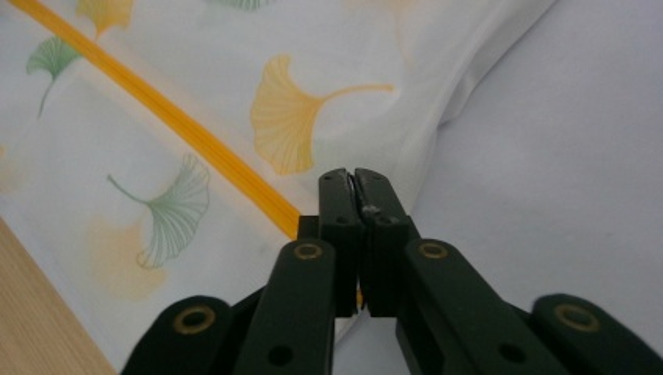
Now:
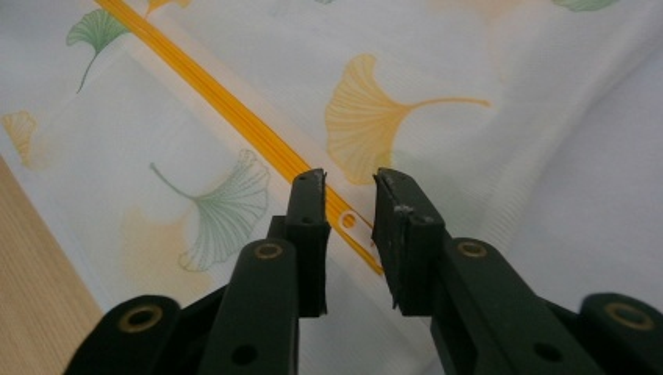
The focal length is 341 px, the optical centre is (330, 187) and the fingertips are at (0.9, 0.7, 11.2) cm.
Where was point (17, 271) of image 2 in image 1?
[2, 286]
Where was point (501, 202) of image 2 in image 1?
[402, 173]
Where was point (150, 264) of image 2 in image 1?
[113, 266]
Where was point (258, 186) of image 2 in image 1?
[201, 186]
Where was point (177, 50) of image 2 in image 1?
[124, 69]
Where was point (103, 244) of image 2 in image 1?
[72, 252]
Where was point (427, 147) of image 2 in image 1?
[340, 134]
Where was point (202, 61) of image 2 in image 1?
[146, 77]
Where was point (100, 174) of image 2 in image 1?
[64, 189]
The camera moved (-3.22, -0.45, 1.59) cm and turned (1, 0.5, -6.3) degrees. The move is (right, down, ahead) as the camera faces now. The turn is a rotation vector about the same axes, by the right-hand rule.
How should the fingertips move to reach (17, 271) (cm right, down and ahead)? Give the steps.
Same point in image 1: (2, 286)
Lens distortion: small
Corrected for the turn = (2, 286) rotated by (-1, -0.5, 6.3) degrees = (-15, 256)
Shift in x = -15 - 17 = -32 px
Pixels from centre = -15 - 330 = -345 px
Depth = (focal length * move right - pixels from centre * move ahead) / shift = (341 * (-3.22) - (-345) * 1.59) / (-32) = (-1098.02 - (-548.55)) / (-32) = -549.47 / (-32) = 17.2 cm
Right of the camera = (x - centre x) * depth / focal length = (17 - 330) * 17.2 / 341 = -15.8 cm
Down from the camera = (y - centre y) * depth / focal length = (271 - 187) * 17.2 / 341 = 4.2 cm
Offset = (right, down, depth) - fingertips = (-15.8, 4.2, 17.2) - (0.9, 0.7, 11.2) = (-16.7, 3.5, 6.0) cm
Between the fingers? no
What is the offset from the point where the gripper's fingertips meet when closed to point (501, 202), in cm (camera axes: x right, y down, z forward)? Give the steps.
Same point in image 1: (402, 173)
Lens distortion: small
Corrected for the turn = (402, 173) rotated by (-1, -0.5, 6.3) degrees = (400, 187)
Shift in x = 400 - 501 = -101 px
Pixels from centre = 400 - 330 = 70 px
Depth = (focal length * move right - pixels from centre * move ahead) / shift = (341 * (-3.22) - 70 * 1.59) / (-101) = (-1098.02 - 111.3) / (-101) = -1209.32 / (-101) = 12.0 cm
Right of the camera = (x - centre x) * depth / focal length = (501 - 330) * 12.0 / 341 = 6.0 cm
Down from the camera = (y - centre y) * depth / focal length = (202 - 187) * 12.0 / 341 = 0.5 cm
Offset = (right, down, depth) - fingertips = (6.0, 0.5, 12.0) - (0.9, 0.7, 11.2) = (5.1, -0.2, 0.8) cm
Between the fingers? no
